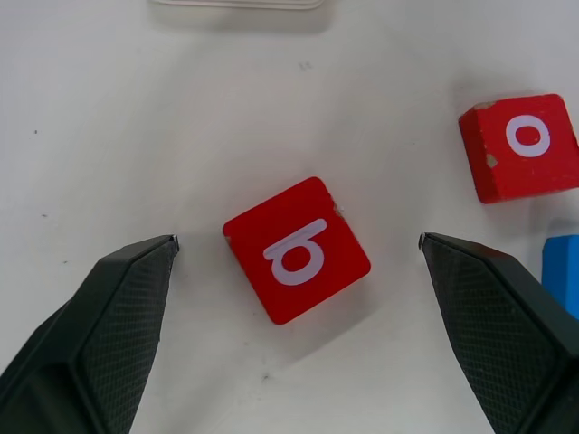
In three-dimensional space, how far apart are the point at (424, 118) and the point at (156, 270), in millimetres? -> Just about 94 millimetres.
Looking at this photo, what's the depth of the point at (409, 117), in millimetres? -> It's about 117 millimetres away.
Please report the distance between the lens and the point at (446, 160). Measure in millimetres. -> Maybe 115 millimetres.
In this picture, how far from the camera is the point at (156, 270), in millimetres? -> Around 87 millimetres.
